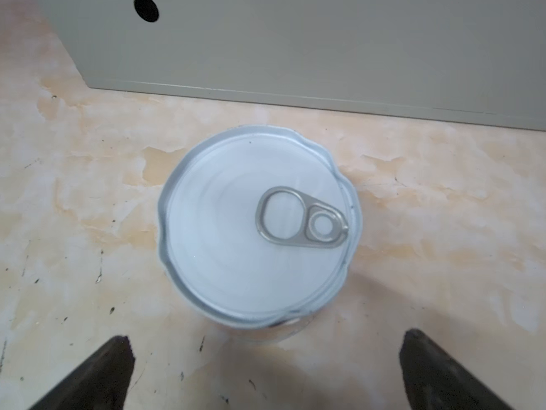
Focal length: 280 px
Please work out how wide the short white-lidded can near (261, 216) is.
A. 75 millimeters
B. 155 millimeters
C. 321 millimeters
A. 75 millimeters

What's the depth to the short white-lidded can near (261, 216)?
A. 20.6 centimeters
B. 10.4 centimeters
B. 10.4 centimeters

